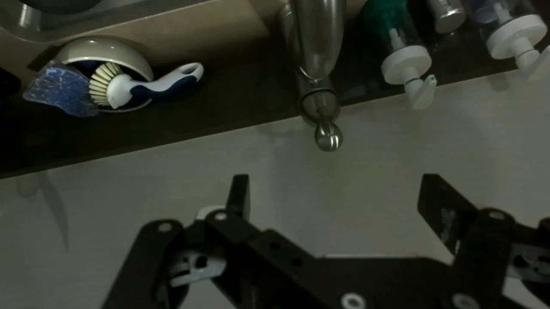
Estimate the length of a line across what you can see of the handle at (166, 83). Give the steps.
Physical span ~ 10.6 cm
Endpoints: (132, 94), (203, 73)
Apparent span = sqrt((203 - 132)**2 + (94 - 73)**2) = 74 px
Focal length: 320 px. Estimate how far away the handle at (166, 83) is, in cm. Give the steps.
Distance from the camera = focal length * physical span / apparent span = 320 * 10.6 / 74 = 45.8 cm
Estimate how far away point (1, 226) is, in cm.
50.8
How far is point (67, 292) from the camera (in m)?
0.46
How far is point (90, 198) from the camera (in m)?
0.50
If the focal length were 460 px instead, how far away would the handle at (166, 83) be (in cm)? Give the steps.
Distance from the camera = focal length * physical span / apparent span = 460 * 10.6 / 74 = 65.9 cm
